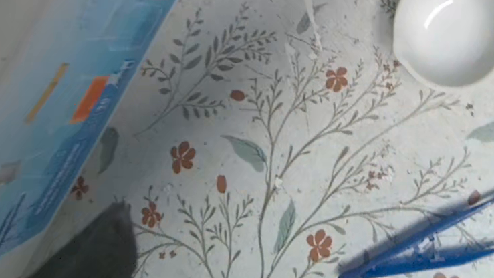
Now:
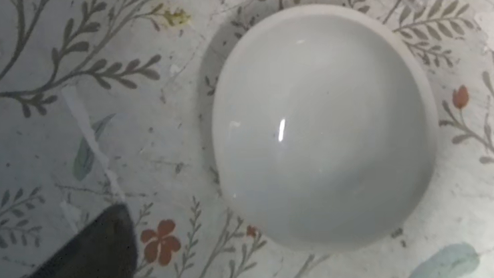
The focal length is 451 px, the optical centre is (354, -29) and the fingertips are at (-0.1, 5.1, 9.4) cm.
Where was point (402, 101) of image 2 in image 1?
out of view
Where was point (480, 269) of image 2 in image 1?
out of view
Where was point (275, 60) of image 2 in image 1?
out of view
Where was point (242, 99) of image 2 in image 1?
[412, 5]
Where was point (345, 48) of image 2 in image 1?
out of view
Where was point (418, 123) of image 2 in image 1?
out of view
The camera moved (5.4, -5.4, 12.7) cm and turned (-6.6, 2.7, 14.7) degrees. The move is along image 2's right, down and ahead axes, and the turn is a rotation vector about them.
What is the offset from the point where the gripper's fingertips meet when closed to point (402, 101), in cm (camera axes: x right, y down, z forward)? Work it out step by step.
In image 1: out of view, so can't triangulate
Depth ≈ 13.1 cm
Right of the camera ≈ 1.4 cm
Down from the camera ≈ 3.5 cm
From the fingertips = (right, down, depth) - fingertips = (1.4, 3.5, 13.1) - (-0.1, 5.1, 9.4) = (1.5, -1.6, 3.7) cm
Between the fingers? no
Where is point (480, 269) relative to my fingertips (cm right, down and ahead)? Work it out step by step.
In image 1: out of view, so can't triangulate
Depth ≈ 14.4 cm
Right of the camera ≈ 4.0 cm
Down from the camera ≈ 8.9 cm
From the fingertips = (right, down, depth) - fingertips = (4.0, 8.9, 14.4) - (-0.1, 5.1, 9.4) = (4.1, 3.8, 5.0) cm
Between the fingers? no
